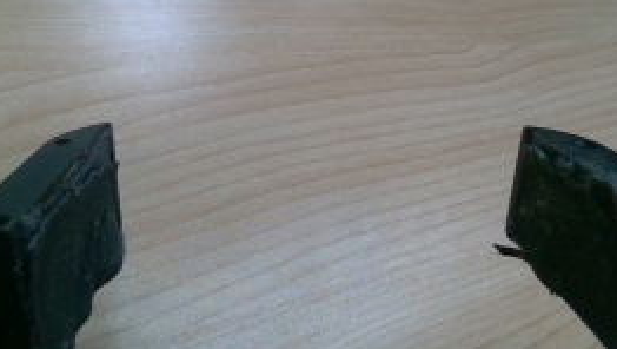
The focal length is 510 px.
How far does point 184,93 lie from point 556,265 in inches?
4.56

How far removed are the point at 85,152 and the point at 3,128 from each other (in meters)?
0.069

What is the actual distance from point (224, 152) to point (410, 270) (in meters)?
0.063

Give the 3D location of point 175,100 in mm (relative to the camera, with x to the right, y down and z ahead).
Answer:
(-42, -24, 158)

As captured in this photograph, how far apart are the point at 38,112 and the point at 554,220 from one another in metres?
0.130

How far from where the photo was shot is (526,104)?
0.724 ft

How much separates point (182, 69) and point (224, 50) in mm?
20

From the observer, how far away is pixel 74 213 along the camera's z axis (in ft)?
0.248

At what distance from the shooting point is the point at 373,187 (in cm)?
16.3

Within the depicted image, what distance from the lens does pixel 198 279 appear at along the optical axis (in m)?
0.125

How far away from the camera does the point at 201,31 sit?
0.601ft

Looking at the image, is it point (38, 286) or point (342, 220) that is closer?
point (38, 286)

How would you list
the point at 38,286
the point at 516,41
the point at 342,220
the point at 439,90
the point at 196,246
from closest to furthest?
the point at 38,286 < the point at 196,246 < the point at 342,220 < the point at 439,90 < the point at 516,41

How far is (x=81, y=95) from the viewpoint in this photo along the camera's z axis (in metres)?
0.147

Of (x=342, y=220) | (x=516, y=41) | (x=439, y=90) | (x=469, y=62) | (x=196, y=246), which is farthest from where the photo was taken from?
(x=516, y=41)

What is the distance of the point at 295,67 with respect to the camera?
0.188m

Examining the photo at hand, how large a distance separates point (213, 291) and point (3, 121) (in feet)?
0.246

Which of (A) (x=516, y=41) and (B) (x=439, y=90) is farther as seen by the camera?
(A) (x=516, y=41)

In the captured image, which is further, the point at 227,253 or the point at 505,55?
the point at 505,55

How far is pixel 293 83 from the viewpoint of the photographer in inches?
7.17

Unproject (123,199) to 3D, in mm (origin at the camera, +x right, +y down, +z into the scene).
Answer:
(-49, 6, 131)

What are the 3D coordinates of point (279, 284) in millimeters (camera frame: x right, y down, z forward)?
(-8, 28, 131)

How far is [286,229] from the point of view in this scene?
0.466 feet
